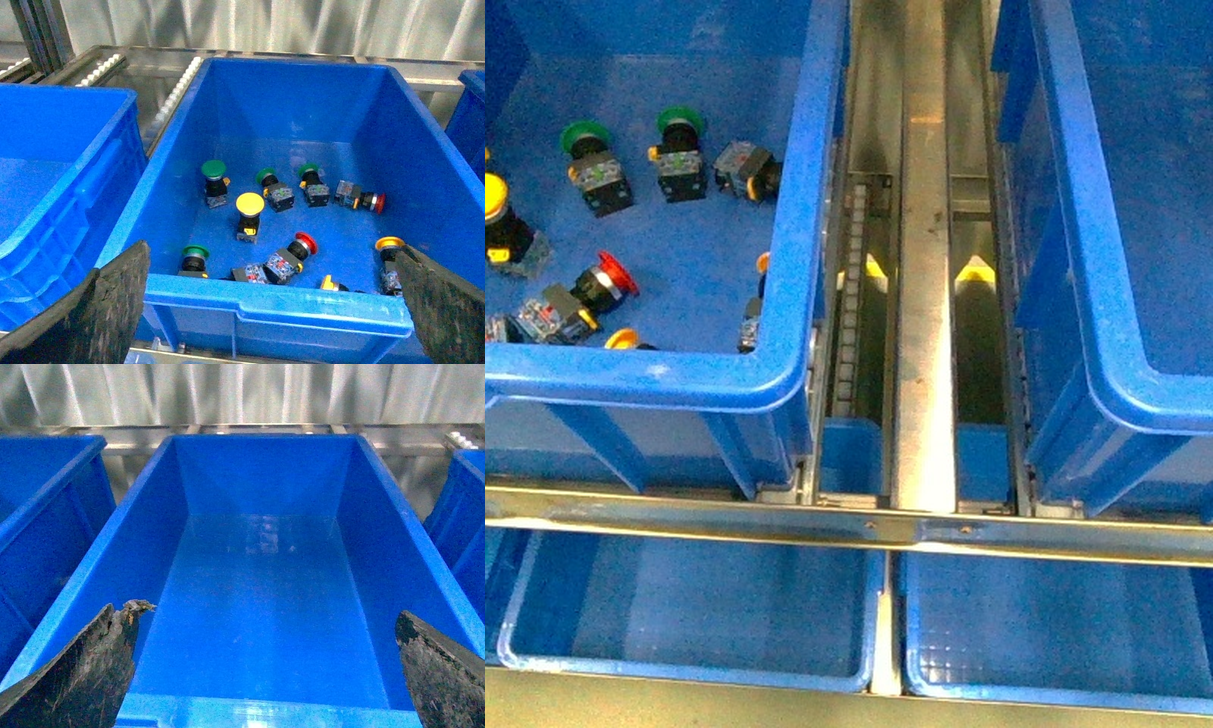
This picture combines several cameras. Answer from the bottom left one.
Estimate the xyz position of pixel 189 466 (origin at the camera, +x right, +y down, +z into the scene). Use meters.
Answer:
(-0.109, -0.168, 0.611)

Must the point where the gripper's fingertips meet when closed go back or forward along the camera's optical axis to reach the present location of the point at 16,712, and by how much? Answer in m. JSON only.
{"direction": "back", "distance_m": 0.041}

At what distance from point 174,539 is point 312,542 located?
0.263 m

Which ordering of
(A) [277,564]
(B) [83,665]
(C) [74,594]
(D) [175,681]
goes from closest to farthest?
1. (B) [83,665]
2. (C) [74,594]
3. (D) [175,681]
4. (A) [277,564]

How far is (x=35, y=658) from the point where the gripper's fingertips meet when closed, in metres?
0.196

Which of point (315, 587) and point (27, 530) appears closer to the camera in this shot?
point (27, 530)

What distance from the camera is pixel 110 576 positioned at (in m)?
0.324

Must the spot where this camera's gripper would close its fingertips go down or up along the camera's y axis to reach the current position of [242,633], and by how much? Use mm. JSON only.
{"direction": "down", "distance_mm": 98}

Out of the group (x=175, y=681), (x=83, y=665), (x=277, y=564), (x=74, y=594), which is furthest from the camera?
(x=277, y=564)

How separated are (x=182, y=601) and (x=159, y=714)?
0.303 metres

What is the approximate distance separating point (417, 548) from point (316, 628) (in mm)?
187

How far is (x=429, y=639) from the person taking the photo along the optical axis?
0.083 meters

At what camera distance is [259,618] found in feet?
1.481

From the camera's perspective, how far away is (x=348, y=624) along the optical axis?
438mm

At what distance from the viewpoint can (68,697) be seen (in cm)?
6.9

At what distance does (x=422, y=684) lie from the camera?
84 mm

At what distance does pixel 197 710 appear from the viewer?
0.183 metres

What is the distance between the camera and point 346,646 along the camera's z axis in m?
0.409

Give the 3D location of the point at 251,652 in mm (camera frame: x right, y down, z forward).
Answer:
(12, 138, 409)

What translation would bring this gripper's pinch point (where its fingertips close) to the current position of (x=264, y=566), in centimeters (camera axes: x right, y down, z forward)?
(3.2, 0.7, 44.1)

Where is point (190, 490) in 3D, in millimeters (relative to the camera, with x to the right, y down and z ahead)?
(-110, -126, 637)

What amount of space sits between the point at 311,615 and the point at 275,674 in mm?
111

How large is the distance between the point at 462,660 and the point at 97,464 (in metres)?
0.554

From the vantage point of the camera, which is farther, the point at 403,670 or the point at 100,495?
the point at 100,495

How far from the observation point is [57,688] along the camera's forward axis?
67mm

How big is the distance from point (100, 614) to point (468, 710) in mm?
95
